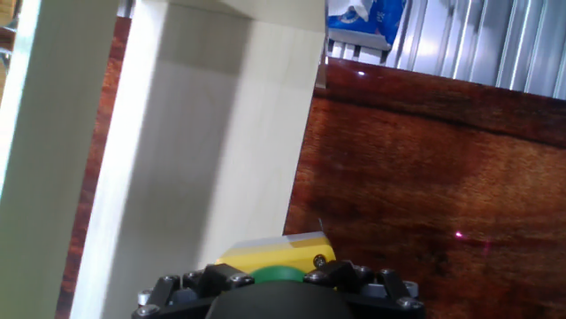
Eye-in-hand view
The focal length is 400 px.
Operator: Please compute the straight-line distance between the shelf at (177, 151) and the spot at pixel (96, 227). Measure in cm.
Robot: 9.6 cm
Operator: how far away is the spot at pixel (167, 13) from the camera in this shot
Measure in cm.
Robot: 34.4 cm
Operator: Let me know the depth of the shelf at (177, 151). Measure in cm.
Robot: 33.9 cm
